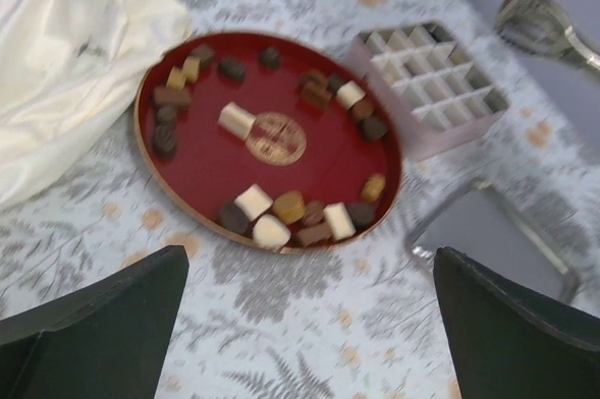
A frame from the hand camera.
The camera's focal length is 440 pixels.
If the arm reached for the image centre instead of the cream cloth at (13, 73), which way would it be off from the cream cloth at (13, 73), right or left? right
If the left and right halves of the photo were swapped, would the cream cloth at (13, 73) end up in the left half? no
